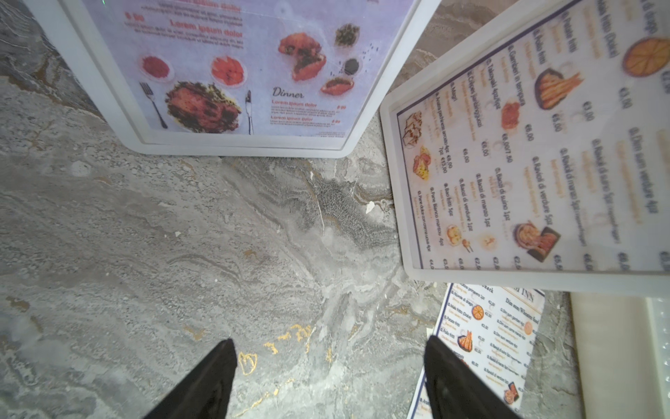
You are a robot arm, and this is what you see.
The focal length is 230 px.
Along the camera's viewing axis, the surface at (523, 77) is 13.6 centimeters out.
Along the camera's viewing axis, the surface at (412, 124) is 19.8 centimeters out.
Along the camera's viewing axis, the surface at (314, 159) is 20.8 centimeters out.
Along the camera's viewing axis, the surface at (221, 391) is 8.2 centimeters out.
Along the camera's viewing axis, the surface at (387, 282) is 21.9 centimeters out.
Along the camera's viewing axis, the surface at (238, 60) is 11.9 centimeters out.
